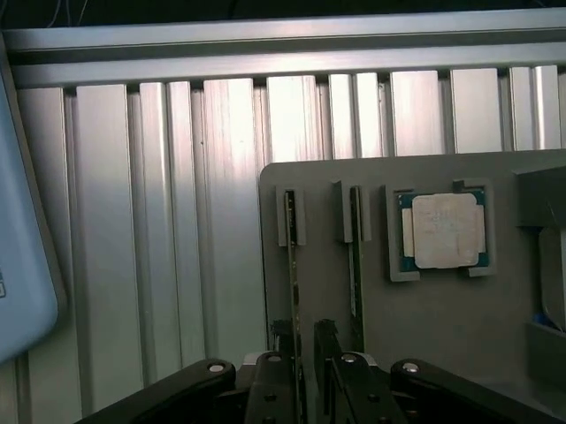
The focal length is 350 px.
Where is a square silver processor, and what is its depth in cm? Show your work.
Pixel: (443, 224)
Edge pixels: (403, 233), (483, 229)
Apparent span = sqrt((483 - 403)^2 + (233 - 229)^2) = 80 px
Physical span: about 4.8 cm
Depth = focal length * physical span / apparent span = 350 * 4.8 / 80 = 21.0 cm
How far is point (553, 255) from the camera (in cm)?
20.0
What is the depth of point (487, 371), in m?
0.215
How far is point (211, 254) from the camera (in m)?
0.220
